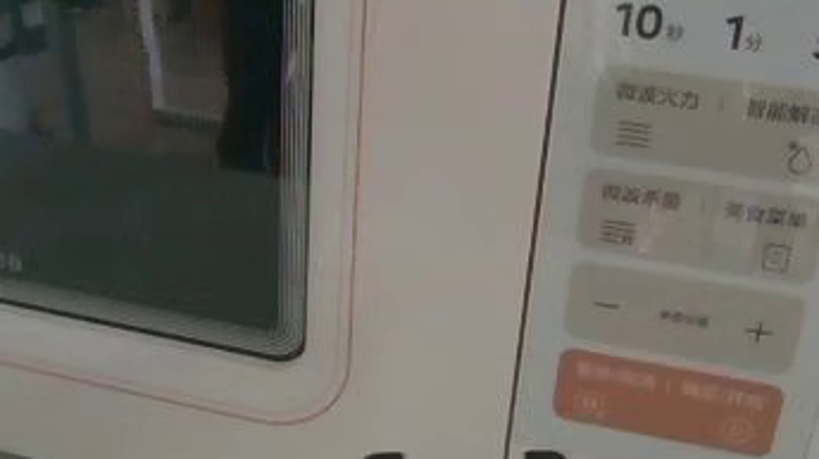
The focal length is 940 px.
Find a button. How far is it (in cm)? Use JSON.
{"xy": [670, 315], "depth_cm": 24.2}
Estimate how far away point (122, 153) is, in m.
0.274
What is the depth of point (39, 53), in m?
0.267
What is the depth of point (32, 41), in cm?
26.6
